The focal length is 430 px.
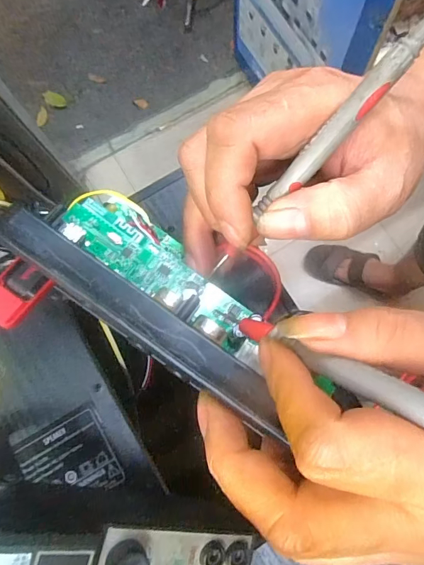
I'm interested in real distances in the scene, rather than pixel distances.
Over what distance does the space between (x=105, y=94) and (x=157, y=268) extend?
1.729m

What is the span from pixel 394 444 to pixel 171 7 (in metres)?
2.085

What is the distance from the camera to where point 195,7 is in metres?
1.769

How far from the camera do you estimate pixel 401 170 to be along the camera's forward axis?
7.17 inches

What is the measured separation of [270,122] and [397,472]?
0.410 feet

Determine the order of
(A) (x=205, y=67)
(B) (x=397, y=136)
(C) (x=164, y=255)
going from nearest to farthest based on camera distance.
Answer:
(B) (x=397, y=136), (C) (x=164, y=255), (A) (x=205, y=67)

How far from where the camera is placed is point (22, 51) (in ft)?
6.039

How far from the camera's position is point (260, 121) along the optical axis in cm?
16.0

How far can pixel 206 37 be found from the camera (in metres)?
1.710

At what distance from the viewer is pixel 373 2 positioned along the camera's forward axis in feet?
2.368

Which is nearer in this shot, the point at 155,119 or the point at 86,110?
the point at 155,119

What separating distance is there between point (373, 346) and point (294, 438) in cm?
4.1

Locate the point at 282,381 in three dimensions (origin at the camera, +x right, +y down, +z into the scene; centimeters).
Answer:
(2.4, 3.3, 14.3)

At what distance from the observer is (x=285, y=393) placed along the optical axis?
0.140 m

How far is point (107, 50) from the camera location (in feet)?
5.836

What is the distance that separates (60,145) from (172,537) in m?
1.692

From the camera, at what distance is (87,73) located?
5.759ft

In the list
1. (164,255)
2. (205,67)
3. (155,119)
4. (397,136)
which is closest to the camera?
(397,136)

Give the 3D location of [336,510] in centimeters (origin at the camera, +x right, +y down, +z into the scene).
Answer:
(3.8, 6.8, 12.8)

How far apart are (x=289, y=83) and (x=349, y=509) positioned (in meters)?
0.156

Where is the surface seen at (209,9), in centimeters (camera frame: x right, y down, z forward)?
(-0.4, -111.7, 174.4)

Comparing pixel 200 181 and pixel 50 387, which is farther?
pixel 50 387

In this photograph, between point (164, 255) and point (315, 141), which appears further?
point (164, 255)
